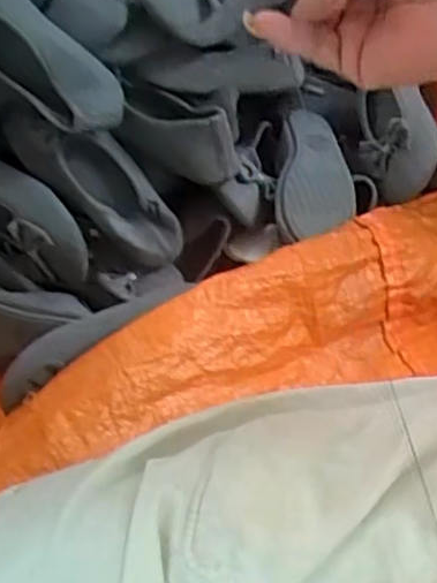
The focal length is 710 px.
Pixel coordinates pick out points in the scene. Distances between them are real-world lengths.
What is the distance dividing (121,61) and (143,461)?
2.032 feet

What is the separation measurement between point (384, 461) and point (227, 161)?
1.842 feet

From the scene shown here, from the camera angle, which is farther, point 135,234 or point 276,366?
point 135,234

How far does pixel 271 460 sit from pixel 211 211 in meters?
0.546

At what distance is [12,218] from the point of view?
32.59 inches

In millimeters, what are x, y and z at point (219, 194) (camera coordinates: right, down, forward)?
(2, -111, 853)

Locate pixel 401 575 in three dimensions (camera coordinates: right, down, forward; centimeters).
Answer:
(9.0, 13.9, 32.7)

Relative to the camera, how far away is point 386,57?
1.164 feet

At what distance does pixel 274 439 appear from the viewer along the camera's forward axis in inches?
14.86

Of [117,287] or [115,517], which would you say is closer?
[115,517]

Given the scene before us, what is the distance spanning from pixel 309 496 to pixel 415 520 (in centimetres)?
5.4

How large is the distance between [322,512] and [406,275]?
0.514 m

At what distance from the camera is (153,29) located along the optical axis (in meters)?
0.849

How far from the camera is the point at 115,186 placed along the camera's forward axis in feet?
2.785

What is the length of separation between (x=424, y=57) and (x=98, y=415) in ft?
1.319

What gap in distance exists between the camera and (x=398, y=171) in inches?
34.98

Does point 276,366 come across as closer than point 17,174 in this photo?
Yes

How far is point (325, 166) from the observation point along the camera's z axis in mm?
892

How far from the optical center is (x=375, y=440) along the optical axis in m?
0.370

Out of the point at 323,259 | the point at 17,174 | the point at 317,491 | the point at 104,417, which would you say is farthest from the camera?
the point at 17,174

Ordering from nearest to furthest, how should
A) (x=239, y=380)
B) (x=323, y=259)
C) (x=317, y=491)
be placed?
(x=317, y=491) < (x=239, y=380) < (x=323, y=259)

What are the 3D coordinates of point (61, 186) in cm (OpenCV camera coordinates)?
(-17.4, -11.5, 82.8)

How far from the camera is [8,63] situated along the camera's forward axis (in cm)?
79.0
